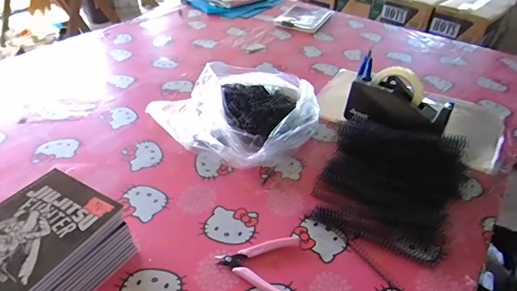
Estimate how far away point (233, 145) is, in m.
0.736
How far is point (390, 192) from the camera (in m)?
0.576
